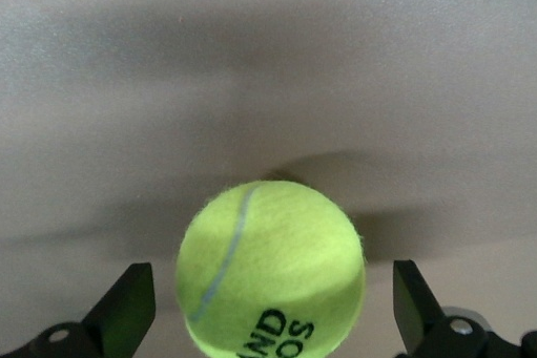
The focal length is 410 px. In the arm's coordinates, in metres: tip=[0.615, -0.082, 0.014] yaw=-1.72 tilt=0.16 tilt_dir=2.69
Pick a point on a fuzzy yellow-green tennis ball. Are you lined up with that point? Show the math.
Fuzzy yellow-green tennis ball: at (270, 274)
Where the gripper would land: (274, 271)
Offset right in the picture ≈ 0.003 m
Offset up in the picture ≈ 0.024 m
Picture right, in the arm's axes = (cos(yaw), sin(yaw)) = (cos(-1.72), sin(-1.72)) = (-0.149, -0.989)
Picture up, in the arm's axes = (-sin(yaw), cos(yaw)) = (0.989, -0.149)
Move = offset right · picture right + offset up · picture up = 0.003 · (-0.149, -0.989) + 0.024 · (0.989, -0.149) = (0.023, -0.007) m
Goal = tip + move = (0.615, -0.082) + (0.023, -0.007) = (0.638, -0.089) m
Length of the move = √(0.023² + (-0.007)²) = 0.024 m
Lined up (within 0.02 m)? 0.024 ≥ 0.02, so no
